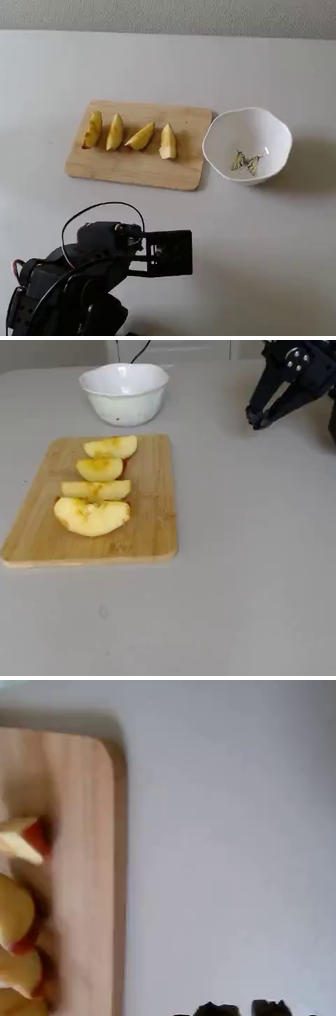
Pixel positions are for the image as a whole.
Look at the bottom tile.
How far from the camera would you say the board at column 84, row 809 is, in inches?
It's 6.8 inches away.
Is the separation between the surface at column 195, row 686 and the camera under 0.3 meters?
yes
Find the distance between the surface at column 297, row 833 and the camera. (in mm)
The surface at column 297, row 833 sits about 116 millimeters away.
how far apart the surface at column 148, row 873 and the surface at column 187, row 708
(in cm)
Somewhere around 7.5 centimeters.
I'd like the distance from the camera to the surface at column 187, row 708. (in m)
0.132 meters, roughly.
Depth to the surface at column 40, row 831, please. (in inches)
The surface at column 40, row 831 sits about 7.3 inches away.
